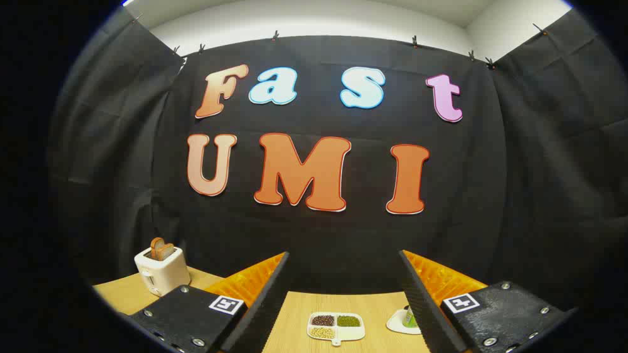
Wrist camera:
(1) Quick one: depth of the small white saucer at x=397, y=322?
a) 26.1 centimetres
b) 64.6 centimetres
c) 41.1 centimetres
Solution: c
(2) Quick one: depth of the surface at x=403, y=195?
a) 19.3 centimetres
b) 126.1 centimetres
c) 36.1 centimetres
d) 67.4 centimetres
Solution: d
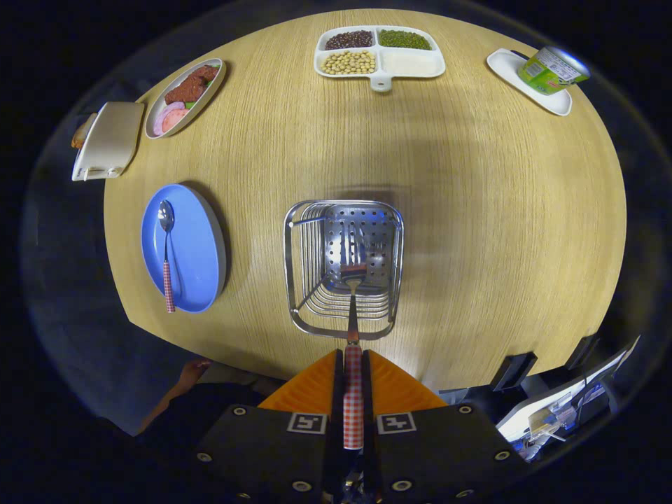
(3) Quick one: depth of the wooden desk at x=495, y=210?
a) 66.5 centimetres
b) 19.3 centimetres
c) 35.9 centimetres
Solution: b
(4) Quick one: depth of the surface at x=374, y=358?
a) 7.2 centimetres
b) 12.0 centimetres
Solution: b
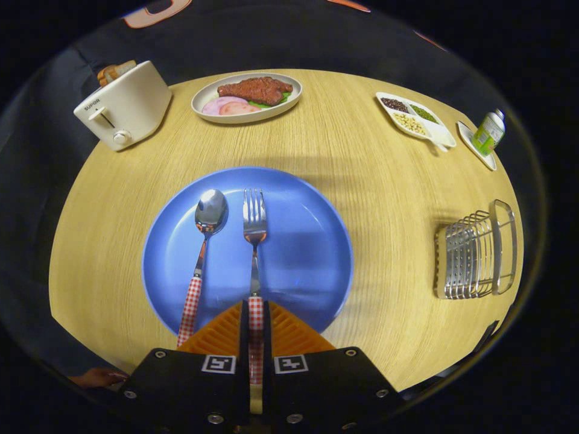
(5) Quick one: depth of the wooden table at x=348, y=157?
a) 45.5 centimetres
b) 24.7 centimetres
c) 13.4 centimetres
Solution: b
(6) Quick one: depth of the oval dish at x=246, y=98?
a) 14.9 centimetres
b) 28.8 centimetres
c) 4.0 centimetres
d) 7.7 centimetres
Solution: b
